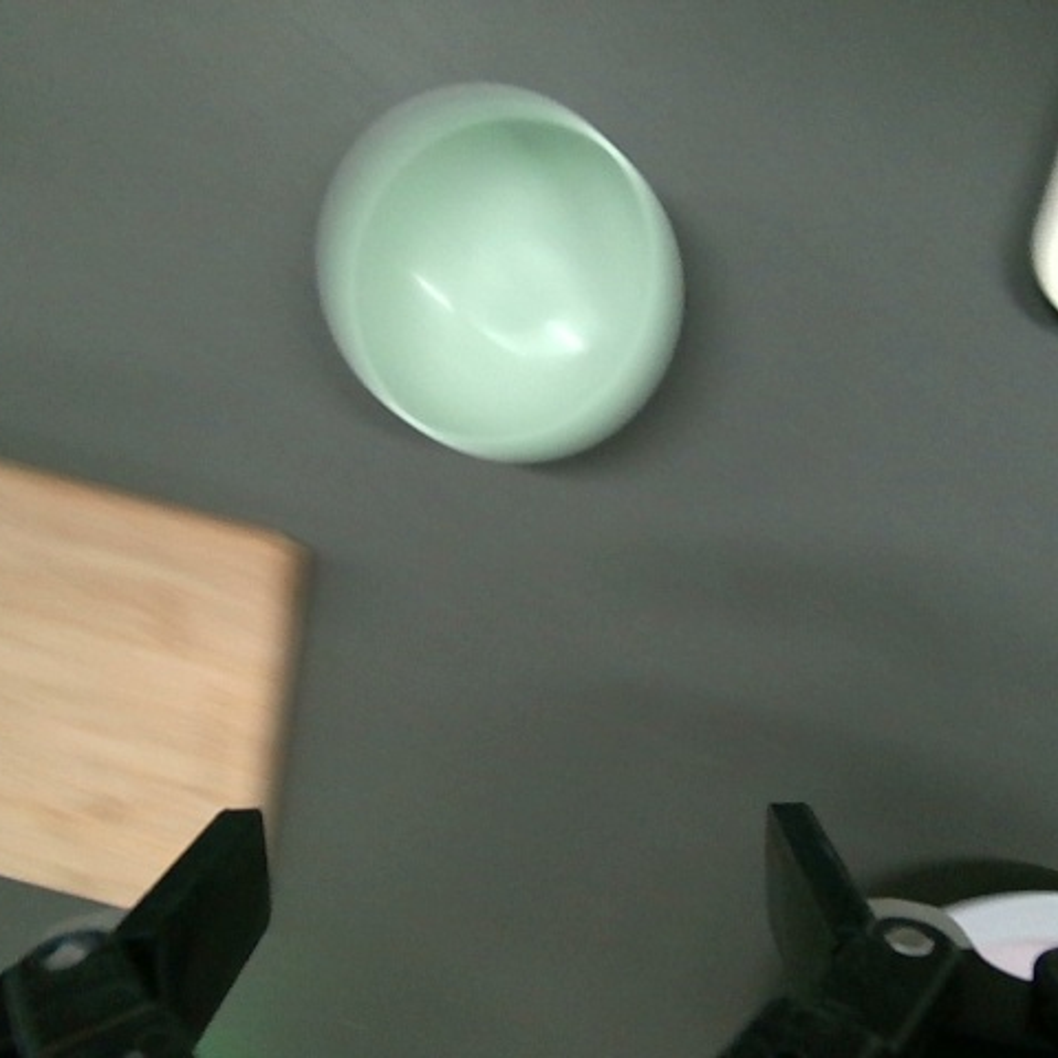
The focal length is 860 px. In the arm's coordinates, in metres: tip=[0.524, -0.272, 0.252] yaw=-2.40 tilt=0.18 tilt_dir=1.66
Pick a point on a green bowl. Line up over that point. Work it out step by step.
Green bowl: at (501, 281)
Going straight down, the gripper lands at: (609, 544)
Gap right in the picture ≈ -0.044 m
Gap up in the picture ≈ 0.123 m
Picture right, in the arm's axes = (cos(yaw), sin(yaw)) = (cos(-2.40), sin(-2.40)) = (-0.737, -0.675)
Picture up, in the arm's axes = (-sin(yaw), cos(yaw)) = (0.675, -0.737)
Move = gap right × picture right + gap up × picture up = -0.044 × (-0.737, -0.675) + 0.123 × (0.675, -0.737) = (0.115, -0.061) m
New position = tip + move = (0.524, -0.272) + (0.115, -0.061) = (0.639, -0.333) m
Distance to move = √(0.115² + (-0.061)²) = 0.130 m
Lined up before moving (within 0.02 m)? 0.130 ≥ 0.02, so no
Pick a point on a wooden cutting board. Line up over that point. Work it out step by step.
Wooden cutting board: at (78, 644)
Going straight down, the gripper lands at: (609, 544)
Gap right in the picture ≈ -0.277 m
Gap up in the picture ≈ -0.052 m
Picture right, in the arm's axes = (cos(yaw), sin(yaw)) = (cos(-2.40), sin(-2.40)) = (-0.737, -0.675)
Picture up, in the arm's axes = (-sin(yaw), cos(yaw)) = (0.675, -0.737)
Move = gap right × picture right + gap up × picture up = -0.277 × (-0.737, -0.675) + (-0.052) × (0.675, -0.737) = (0.169, 0.225) m
New position = tip + move = (0.524, -0.272) + (0.169, 0.225) = (0.693, -0.047) m
Distance to move = √(0.169² + 0.225²) = 0.281 m
Lined up before moving (within 0.02 m)? 0.281 ≥ 0.02, so no
